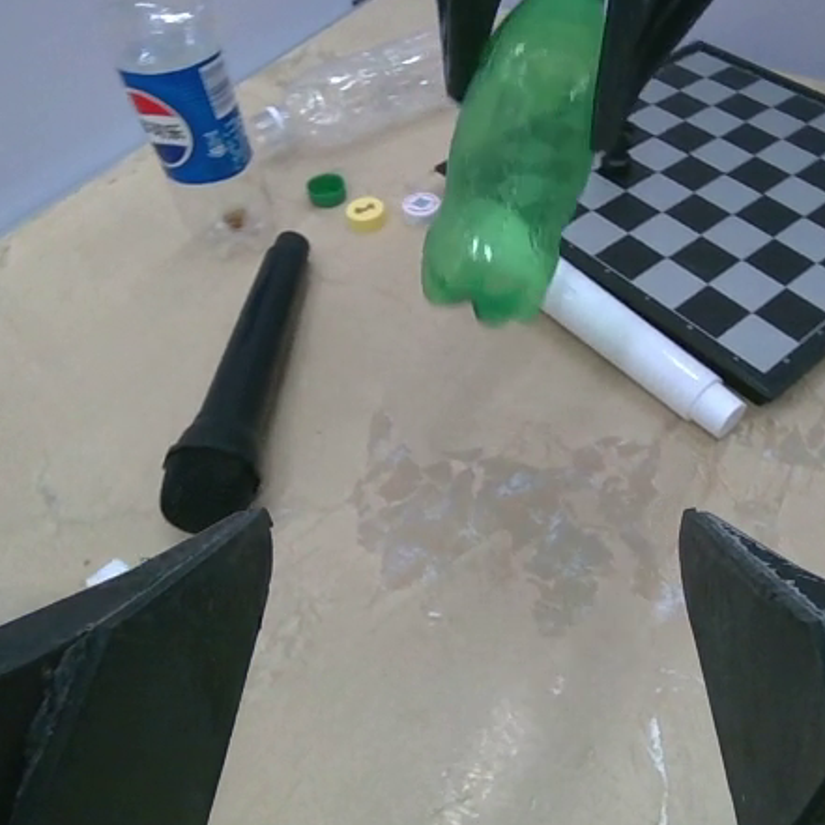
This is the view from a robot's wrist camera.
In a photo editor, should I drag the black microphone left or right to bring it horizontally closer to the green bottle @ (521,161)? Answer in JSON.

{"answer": "right"}

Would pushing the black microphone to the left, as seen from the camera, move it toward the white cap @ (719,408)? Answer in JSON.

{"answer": "no"}

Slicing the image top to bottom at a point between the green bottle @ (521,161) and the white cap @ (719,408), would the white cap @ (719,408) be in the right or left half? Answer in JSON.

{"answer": "right"}

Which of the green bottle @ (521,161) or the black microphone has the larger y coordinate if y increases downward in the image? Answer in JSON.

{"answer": "the black microphone"}

